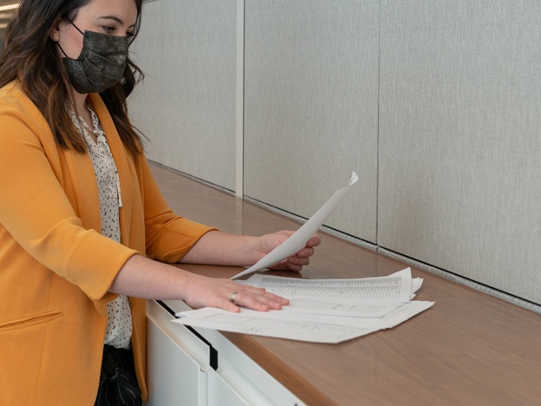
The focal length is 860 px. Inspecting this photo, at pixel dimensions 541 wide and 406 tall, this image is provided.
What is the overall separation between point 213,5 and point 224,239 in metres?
1.44

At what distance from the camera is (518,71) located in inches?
58.0

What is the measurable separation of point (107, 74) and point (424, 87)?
0.64m

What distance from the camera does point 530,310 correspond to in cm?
147

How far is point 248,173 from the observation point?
272cm

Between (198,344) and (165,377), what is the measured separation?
0.64 feet

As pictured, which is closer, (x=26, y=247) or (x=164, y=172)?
(x=26, y=247)

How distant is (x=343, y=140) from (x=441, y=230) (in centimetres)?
46

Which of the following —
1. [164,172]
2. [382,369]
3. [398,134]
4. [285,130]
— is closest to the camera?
[382,369]

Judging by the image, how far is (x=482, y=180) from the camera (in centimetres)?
158

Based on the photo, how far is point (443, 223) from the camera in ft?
5.57

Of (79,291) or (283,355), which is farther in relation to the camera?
(79,291)

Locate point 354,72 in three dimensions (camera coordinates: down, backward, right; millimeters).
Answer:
(-306, -2023, 196)

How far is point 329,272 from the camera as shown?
1.72 m

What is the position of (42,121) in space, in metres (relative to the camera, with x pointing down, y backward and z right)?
(-0.13, -1.38, -0.37)

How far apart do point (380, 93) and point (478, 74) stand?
1.19ft

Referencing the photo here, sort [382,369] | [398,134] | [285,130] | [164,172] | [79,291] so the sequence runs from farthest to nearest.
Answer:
[164,172] → [285,130] → [398,134] → [79,291] → [382,369]

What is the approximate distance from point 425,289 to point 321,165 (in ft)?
2.26

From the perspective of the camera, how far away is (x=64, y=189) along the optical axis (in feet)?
4.64

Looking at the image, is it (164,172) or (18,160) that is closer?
(18,160)

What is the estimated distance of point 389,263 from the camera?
1.83 meters

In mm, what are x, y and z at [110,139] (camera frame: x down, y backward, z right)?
(-119, -1587, -300)

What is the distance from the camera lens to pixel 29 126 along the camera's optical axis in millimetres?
1339
